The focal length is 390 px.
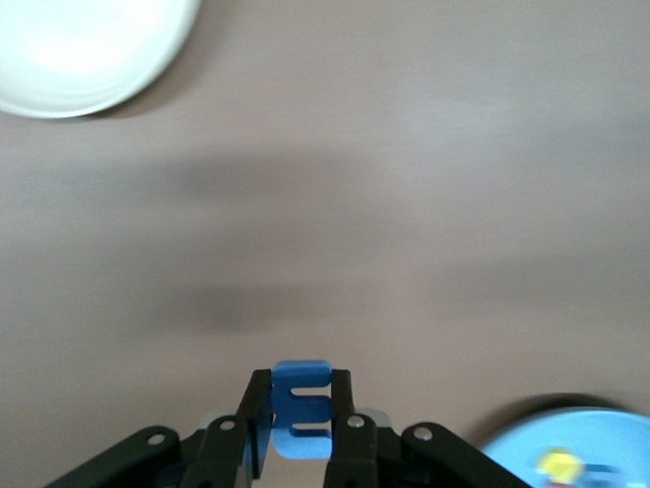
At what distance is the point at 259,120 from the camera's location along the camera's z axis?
0.859 feet

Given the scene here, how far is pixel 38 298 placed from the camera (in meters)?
0.298

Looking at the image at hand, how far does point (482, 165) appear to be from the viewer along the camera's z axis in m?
0.265

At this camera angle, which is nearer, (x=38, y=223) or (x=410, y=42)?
(x=410, y=42)

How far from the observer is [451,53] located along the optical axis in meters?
0.248

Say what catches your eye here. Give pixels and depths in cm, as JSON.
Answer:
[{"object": "yellow letter", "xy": [556, 466], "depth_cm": 31.0}]

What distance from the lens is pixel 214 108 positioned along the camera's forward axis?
26.1 cm

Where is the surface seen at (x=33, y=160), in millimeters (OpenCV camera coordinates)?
(-206, -60, 273)

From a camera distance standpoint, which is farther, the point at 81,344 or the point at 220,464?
the point at 81,344

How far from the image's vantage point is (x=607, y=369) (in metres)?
0.298

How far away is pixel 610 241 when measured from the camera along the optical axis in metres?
0.275

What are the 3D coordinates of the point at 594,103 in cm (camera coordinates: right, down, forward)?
(17.3, -9.2, 25.3)

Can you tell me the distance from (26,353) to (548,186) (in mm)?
413

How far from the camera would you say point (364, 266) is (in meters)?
0.285

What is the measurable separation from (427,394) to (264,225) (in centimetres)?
18.3

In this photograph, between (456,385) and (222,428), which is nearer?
(222,428)

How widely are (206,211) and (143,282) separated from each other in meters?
0.074

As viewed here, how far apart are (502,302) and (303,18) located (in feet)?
0.781
